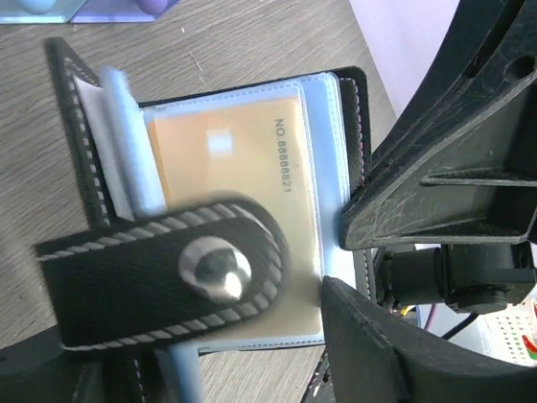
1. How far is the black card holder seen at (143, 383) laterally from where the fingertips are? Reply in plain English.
Measured left/right from the fingertips, the black card holder seen at (143, 383) sits 0.021m left.
